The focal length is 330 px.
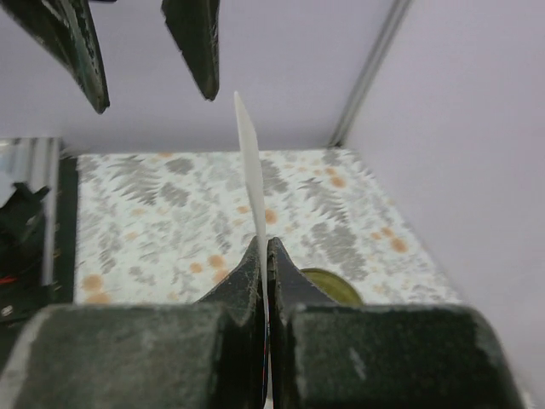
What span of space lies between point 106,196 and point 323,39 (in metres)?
0.58

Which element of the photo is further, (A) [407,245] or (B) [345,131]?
(B) [345,131]

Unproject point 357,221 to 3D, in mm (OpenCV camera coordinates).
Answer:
(198, 37, 769)

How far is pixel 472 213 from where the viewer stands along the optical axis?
25.79 inches

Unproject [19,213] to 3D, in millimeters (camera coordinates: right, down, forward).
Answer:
(-326, 10, 427)

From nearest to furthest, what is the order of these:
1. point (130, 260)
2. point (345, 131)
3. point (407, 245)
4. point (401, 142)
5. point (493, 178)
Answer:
point (130, 260)
point (493, 178)
point (407, 245)
point (401, 142)
point (345, 131)

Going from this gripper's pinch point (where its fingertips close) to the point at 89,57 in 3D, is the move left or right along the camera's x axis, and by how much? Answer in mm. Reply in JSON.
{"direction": "left", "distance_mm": 78}

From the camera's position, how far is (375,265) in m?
0.69

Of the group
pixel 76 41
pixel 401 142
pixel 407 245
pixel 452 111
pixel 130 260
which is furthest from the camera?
pixel 401 142

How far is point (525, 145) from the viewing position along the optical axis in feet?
1.83

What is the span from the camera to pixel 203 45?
0.596ft

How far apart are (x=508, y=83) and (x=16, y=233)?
790 mm

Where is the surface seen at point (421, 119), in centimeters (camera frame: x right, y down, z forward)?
(33.7, -19.3, 74.5)

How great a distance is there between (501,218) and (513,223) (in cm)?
2.0

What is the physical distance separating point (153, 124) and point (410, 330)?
819 mm

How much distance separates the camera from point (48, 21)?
16.0cm

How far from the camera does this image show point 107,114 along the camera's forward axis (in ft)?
2.36

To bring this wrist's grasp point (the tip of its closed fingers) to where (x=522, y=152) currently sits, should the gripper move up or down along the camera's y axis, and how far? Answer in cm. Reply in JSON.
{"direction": "up", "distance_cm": 10.7}

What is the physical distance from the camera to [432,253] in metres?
0.75

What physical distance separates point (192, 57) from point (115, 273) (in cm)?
45.6

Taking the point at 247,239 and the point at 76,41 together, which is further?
the point at 247,239

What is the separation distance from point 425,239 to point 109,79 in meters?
0.76

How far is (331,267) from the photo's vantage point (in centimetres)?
66.1

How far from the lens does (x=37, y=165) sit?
25.77 inches

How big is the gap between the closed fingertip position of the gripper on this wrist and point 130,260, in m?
0.49

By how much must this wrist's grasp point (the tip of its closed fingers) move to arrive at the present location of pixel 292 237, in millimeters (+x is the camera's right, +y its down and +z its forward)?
(46, 48, 542)

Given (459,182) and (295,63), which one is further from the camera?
(295,63)
